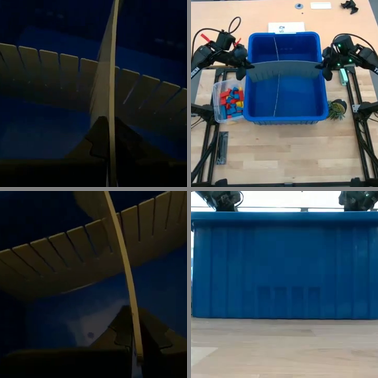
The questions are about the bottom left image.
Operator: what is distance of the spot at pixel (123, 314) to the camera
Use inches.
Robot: 3.5 in
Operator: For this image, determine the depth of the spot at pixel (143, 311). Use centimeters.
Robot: 9.4 cm
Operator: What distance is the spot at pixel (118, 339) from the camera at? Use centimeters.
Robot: 6.4 cm
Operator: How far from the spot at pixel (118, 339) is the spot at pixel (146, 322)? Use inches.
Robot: 0.9 in
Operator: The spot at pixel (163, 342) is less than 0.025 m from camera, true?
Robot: no
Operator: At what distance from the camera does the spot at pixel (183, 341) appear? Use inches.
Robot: 2.3 in
